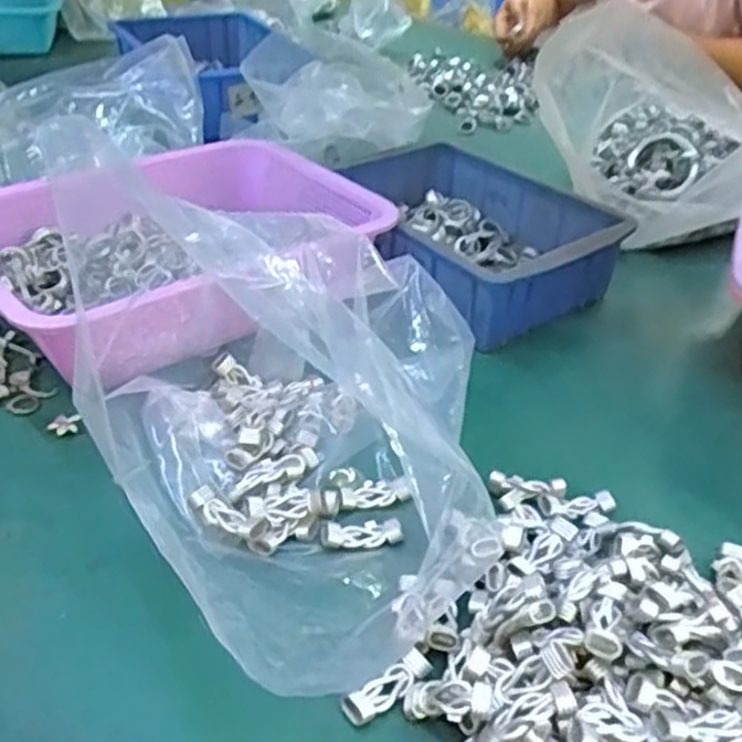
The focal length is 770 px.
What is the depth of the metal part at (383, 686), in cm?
35.5
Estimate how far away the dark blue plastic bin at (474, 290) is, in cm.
69.2
